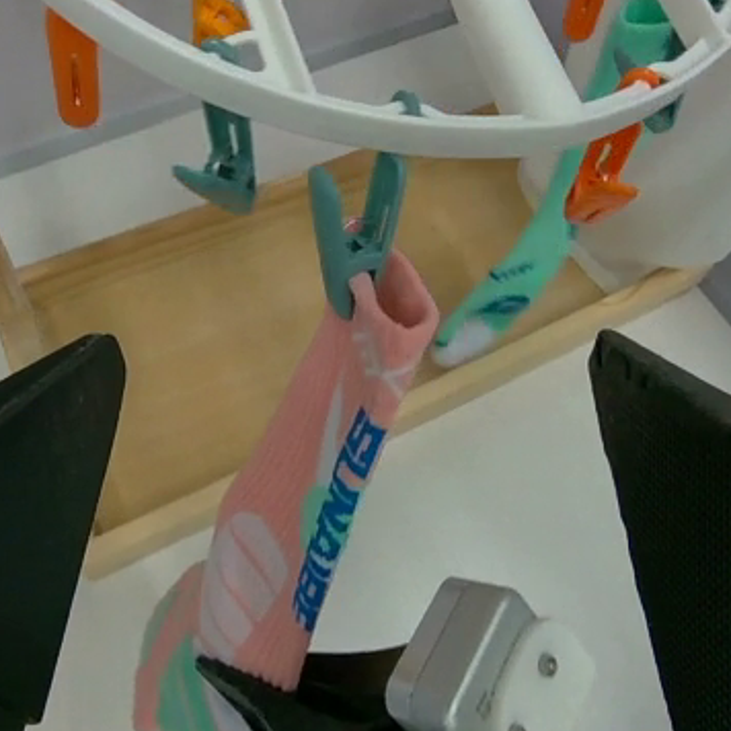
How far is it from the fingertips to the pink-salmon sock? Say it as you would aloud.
Eight inches.
